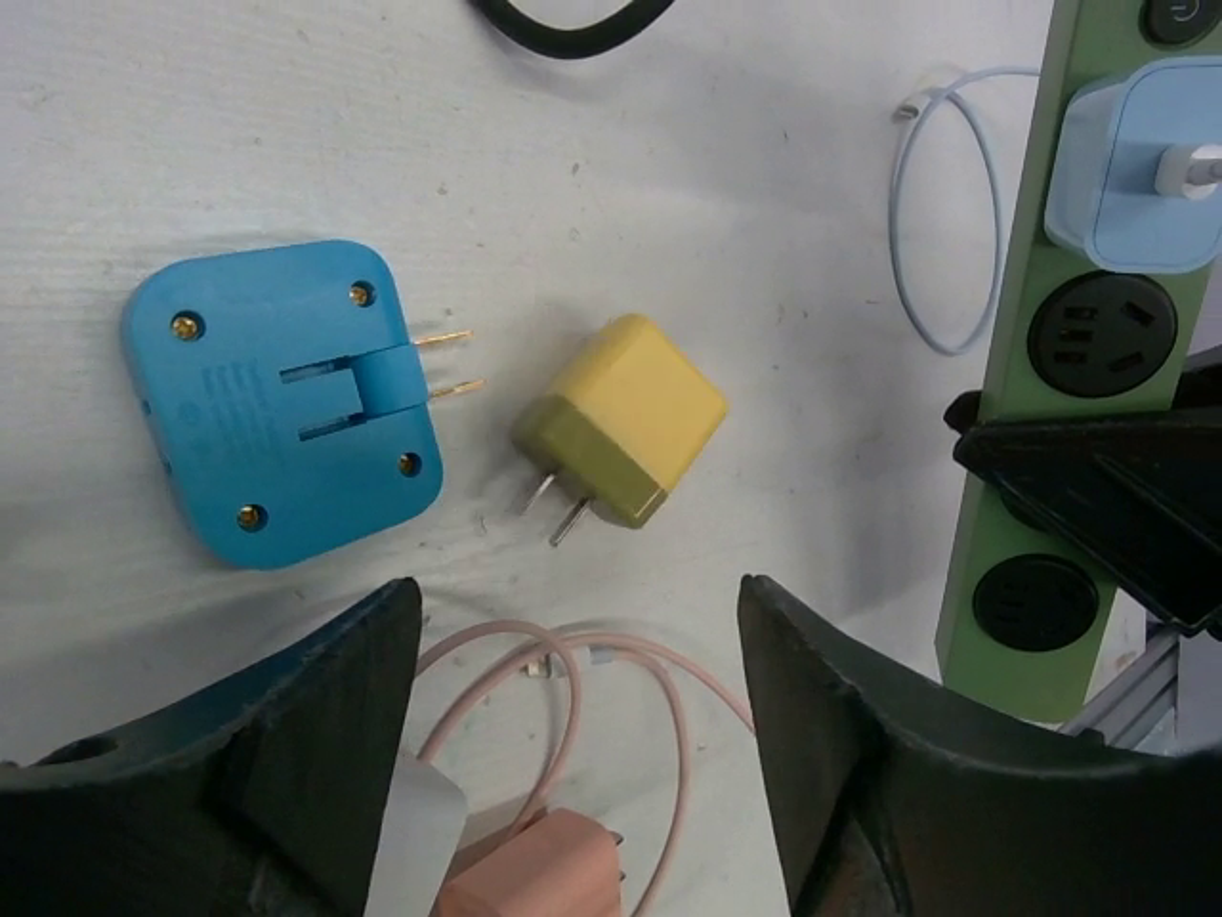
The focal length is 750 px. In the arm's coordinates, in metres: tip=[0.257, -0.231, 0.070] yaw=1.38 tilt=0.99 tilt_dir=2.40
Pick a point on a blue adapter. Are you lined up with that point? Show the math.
Blue adapter: at (266, 400)
Spot straight below the gripper: (443, 547)
Offset right in the picture ≈ -0.047 m
Offset up in the picture ≈ 0.037 m
Picture right, in the arm's axes = (cos(yaw), sin(yaw)) = (cos(1.38), sin(1.38)) = (0.190, 0.982)
Picture up, in the arm's axes = (-sin(yaw), cos(yaw)) = (-0.982, 0.190)
Move = offset right * picture right + offset up * picture up = -0.047 * (0.190, 0.982) + 0.037 * (-0.982, 0.190) = (-0.045, -0.039) m
New position = tip + move = (0.257, -0.231) + (-0.045, -0.039) = (0.212, -0.270) m
Length of the move = sqrt((-0.045)^2 + (-0.039)^2) = 0.060 m
Lined up (within 0.02 m)? 0.060 >= 0.02, so no
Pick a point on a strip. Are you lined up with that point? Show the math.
Strip: at (1060, 346)
Spot straight below the gripper: (443, 547)
Offset right in the picture ≈ 0.144 m
Offset up in the picture ≈ 0.055 m
Picture right, in the arm's axes = (cos(yaw), sin(yaw)) = (cos(1.38), sin(1.38)) = (0.190, 0.982)
Picture up, in the arm's axes = (-sin(yaw), cos(yaw)) = (-0.982, 0.190)
Move = offset right * picture right + offset up * picture up = 0.144 * (0.190, 0.982) + 0.055 * (-0.982, 0.190) = (-0.027, 0.152) m
New position = tip + move = (0.257, -0.231) + (-0.027, 0.152) = (0.230, -0.079) m
Length of the move = sqrt((-0.027)^2 + 0.152^2) = 0.154 m
Lined up (within 0.02 m)? 0.154 >= 0.02, so no
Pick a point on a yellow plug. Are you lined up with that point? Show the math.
Yellow plug: at (621, 425)
Spot straight below the gripper: (443, 547)
Offset right in the picture ≈ 0.038 m
Offset up in the picture ≈ 0.033 m
Picture right, in the arm's axes = (cos(yaw), sin(yaw)) = (cos(1.38), sin(1.38)) = (0.190, 0.982)
Picture up, in the arm's axes = (-sin(yaw), cos(yaw)) = (-0.982, 0.190)
Move = offset right * picture right + offset up * picture up = 0.038 * (0.190, 0.982) + 0.033 * (-0.982, 0.190) = (-0.025, 0.044) m
New position = tip + move = (0.257, -0.231) + (-0.025, 0.044) = (0.232, -0.187) m
Length of the move = sqrt((-0.025)^2 + 0.044^2) = 0.051 m
Lined up (within 0.02 m)? 0.051 >= 0.02, so no
